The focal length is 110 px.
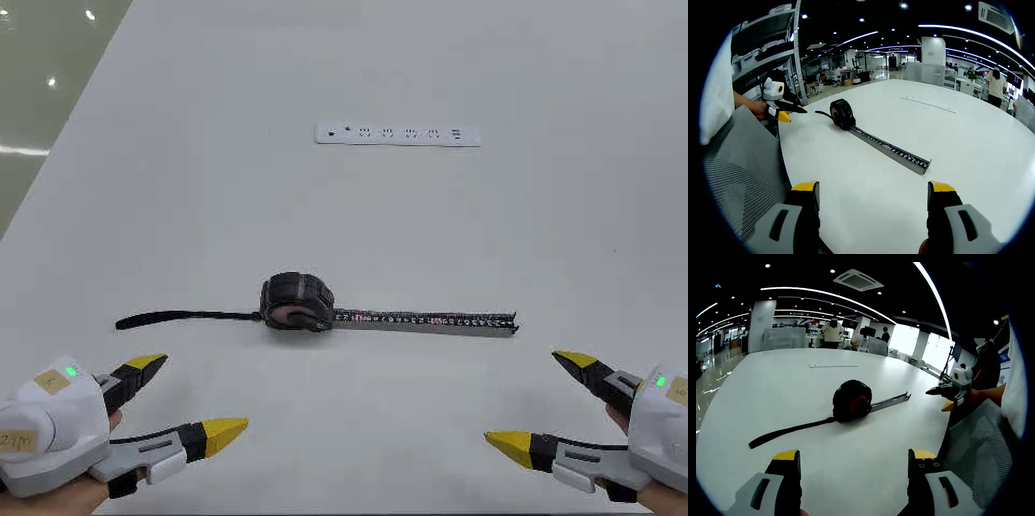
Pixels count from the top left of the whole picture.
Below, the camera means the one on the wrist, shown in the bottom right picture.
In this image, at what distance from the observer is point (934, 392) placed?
0.36m

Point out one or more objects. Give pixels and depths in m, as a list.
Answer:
- tape measure (852, 401): 0.213 m

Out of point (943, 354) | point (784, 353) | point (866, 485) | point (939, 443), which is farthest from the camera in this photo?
point (943, 354)

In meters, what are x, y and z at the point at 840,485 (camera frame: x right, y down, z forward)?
(-0.028, 0.128, 0.122)

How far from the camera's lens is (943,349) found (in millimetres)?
4002

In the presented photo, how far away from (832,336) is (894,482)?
3.48 m

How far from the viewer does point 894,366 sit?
98.1 centimetres

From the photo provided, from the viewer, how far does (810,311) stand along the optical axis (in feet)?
15.65

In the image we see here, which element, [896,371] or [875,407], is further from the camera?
[896,371]

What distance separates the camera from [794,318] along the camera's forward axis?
188.54 inches

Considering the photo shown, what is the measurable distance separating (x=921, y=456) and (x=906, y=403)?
340 millimetres

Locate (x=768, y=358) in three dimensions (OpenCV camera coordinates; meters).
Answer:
(-0.566, -0.231, 0.497)

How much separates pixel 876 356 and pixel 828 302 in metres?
5.67

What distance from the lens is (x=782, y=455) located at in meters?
0.07

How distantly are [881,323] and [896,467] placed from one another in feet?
25.96

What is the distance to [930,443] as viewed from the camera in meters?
0.23

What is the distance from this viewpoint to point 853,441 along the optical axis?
0.20 m

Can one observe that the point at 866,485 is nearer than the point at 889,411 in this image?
Yes
